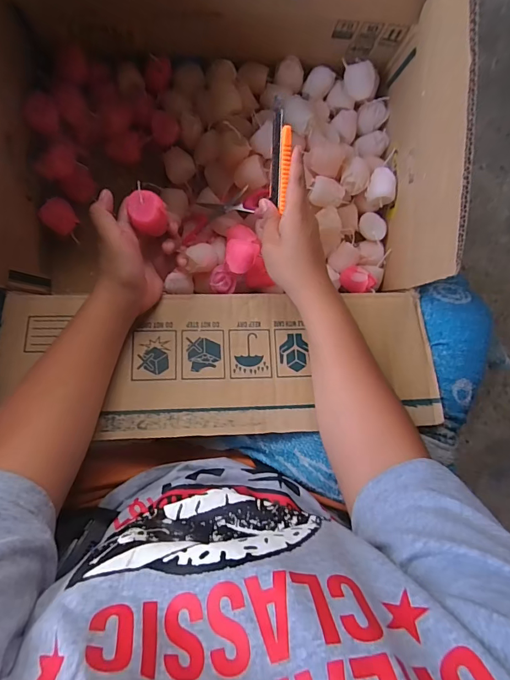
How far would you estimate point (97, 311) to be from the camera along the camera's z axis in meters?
0.37

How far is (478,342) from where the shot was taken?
17.62 inches

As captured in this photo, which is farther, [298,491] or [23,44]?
[23,44]

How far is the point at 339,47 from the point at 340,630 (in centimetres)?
57.9

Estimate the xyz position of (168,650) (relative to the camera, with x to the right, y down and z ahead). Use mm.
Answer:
(-44, 159, 206)

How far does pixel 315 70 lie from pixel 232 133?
0.476 ft

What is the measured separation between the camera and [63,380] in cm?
34.3

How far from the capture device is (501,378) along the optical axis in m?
1.06

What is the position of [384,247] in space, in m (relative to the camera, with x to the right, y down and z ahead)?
(0.173, -0.124, 0.540)

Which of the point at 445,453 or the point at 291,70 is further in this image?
the point at 291,70

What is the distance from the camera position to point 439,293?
18.64 inches

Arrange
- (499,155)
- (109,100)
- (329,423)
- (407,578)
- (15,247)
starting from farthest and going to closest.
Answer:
(499,155), (109,100), (15,247), (329,423), (407,578)

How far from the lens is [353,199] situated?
54.0cm

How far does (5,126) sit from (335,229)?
38.3 cm

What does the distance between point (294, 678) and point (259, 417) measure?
24.3 centimetres

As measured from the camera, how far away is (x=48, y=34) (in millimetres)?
459

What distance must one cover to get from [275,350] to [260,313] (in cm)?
4.4

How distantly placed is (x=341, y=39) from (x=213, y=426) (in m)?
0.47

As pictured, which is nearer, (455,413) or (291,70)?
(455,413)

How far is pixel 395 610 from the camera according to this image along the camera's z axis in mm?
229

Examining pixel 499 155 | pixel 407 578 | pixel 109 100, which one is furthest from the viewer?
pixel 499 155

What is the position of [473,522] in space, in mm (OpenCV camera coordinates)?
(158, 132, 292)

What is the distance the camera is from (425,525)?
0.953ft
